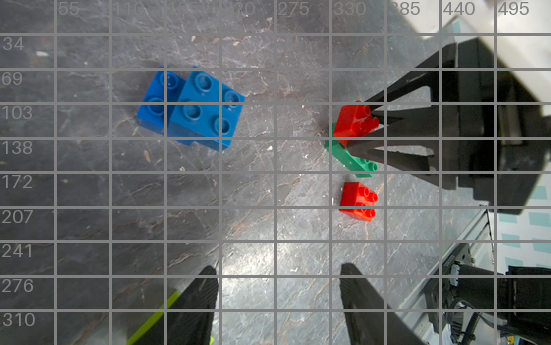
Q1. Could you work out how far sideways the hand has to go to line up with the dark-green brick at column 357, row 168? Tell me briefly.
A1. 8.9 centimeters right.

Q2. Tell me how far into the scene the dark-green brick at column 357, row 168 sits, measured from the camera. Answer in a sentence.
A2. I'd estimate 21.1 centimeters.

